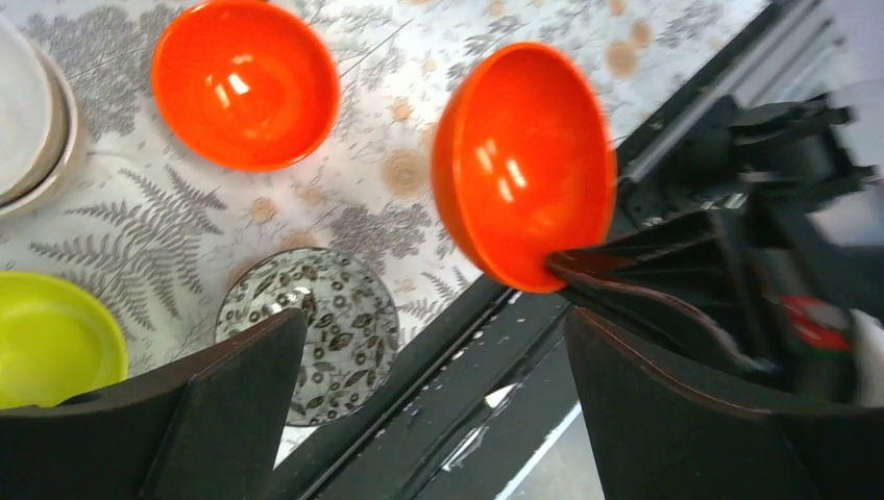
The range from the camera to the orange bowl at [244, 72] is 12.2 inches.
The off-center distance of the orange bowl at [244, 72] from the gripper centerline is 5.4 inches to the left.
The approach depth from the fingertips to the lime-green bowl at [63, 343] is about 2.3 inches.
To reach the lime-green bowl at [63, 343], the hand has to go left.
